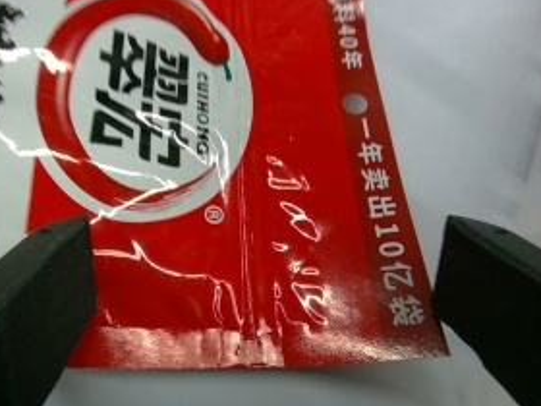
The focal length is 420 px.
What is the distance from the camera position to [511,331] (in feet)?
0.258

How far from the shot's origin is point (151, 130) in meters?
0.119

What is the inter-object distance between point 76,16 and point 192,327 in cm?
10.3

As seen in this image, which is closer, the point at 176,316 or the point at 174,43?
the point at 176,316

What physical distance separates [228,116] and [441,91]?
8.4cm

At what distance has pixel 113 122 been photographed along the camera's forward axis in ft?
0.383

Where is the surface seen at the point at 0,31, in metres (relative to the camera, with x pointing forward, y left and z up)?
(0.117, 0.080, 0.051)

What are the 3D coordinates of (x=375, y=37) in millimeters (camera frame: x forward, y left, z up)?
(164, -39, 63)

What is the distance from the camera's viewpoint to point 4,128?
0.105m

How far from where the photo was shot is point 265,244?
11.5 cm

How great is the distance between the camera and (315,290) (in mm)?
113

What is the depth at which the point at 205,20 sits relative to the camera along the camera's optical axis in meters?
0.142

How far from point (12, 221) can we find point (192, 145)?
0.170 ft

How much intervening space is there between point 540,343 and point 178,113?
102 mm

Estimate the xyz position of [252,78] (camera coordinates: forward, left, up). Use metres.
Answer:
(0.137, 0.006, 0.041)

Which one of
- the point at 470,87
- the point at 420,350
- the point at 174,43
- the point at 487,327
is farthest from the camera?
the point at 470,87

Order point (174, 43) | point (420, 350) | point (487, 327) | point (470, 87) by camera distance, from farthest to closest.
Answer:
point (470, 87) → point (174, 43) → point (420, 350) → point (487, 327)

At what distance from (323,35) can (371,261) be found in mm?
82

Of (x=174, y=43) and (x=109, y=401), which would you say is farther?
(x=174, y=43)

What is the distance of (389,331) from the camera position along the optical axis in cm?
11.4

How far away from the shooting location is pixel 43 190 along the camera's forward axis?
10.3 cm

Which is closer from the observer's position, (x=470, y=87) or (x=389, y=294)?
(x=389, y=294)

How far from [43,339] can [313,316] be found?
0.221ft
